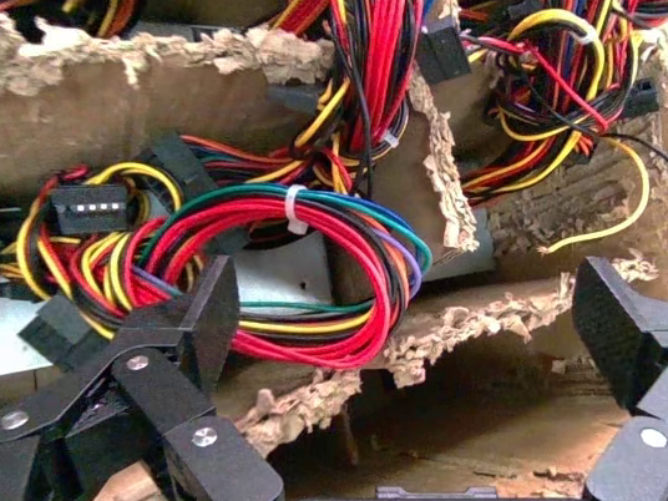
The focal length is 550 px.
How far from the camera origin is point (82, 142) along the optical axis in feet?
0.621

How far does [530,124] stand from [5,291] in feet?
0.697

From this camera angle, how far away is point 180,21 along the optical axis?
0.804 ft

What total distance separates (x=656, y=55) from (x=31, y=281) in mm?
252

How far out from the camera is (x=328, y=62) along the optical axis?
0.173 meters

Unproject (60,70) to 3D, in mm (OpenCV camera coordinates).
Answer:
(-73, -49, 150)

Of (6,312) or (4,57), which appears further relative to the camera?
(6,312)

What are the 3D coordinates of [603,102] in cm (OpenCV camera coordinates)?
(10.4, -5.7, 20.1)

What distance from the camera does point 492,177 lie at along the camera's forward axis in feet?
0.791

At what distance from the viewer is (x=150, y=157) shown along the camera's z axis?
0.202 metres

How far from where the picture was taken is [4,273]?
0.210 m

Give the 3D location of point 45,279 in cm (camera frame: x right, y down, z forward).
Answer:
(-10.7, 1.1, 20.8)

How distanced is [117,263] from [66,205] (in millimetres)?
27

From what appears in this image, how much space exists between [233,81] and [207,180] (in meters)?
0.042

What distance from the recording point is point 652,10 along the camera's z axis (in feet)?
0.606

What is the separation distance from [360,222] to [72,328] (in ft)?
0.359

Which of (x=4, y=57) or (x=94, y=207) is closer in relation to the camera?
(x=4, y=57)

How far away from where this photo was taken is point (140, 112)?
0.588 feet

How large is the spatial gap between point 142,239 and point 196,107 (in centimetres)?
5.2

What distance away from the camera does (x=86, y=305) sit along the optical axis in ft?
0.661

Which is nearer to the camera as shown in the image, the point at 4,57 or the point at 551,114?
the point at 4,57
